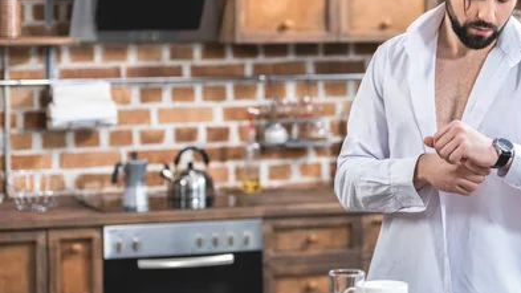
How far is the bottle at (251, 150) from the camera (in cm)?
543.4
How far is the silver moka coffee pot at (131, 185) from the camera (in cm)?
488.7
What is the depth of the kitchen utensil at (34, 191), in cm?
513.3
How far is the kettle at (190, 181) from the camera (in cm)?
493.8
